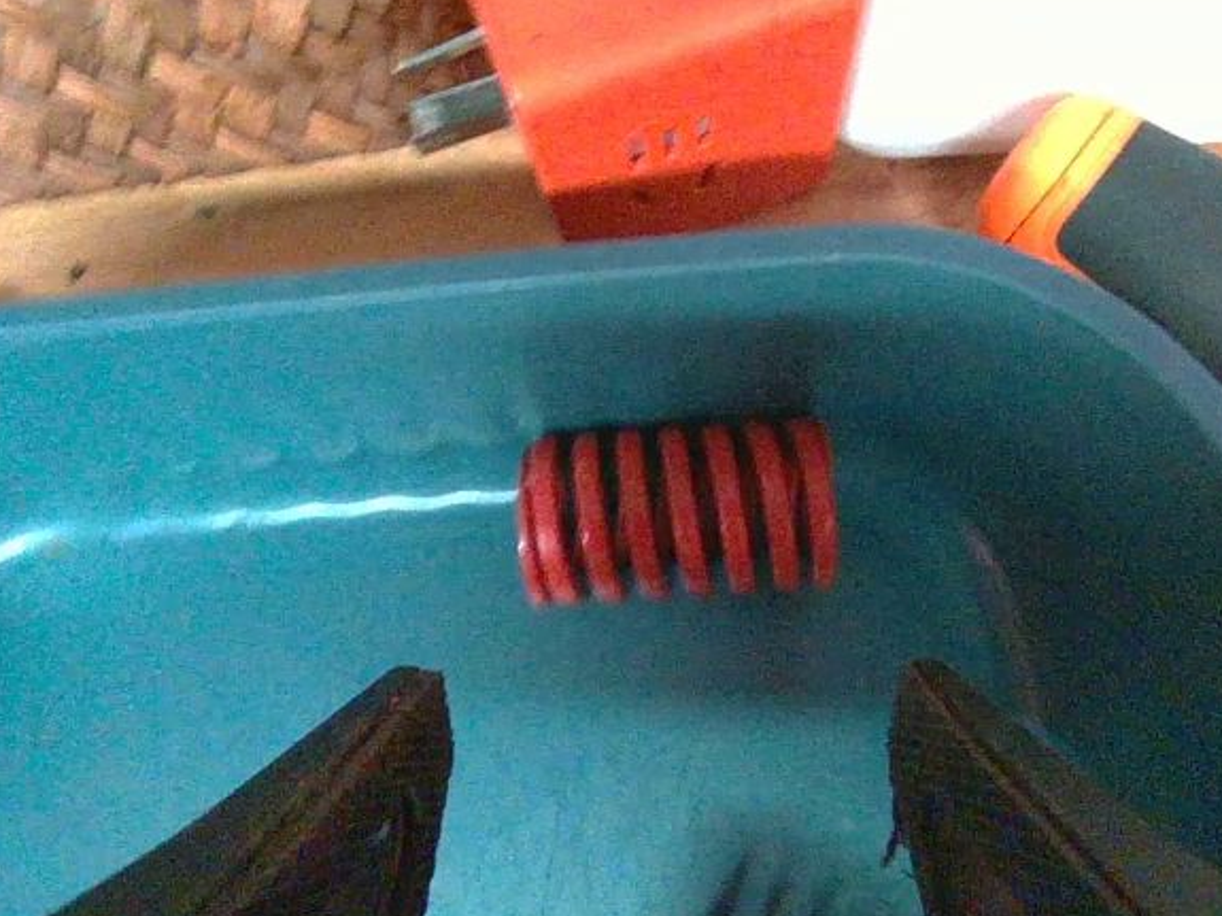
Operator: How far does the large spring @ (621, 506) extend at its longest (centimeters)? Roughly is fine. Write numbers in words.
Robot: Five centimetres.
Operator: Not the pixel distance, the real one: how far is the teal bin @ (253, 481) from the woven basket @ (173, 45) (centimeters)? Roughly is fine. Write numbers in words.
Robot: Eight centimetres.
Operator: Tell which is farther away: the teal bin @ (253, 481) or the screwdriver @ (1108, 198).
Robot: The teal bin.
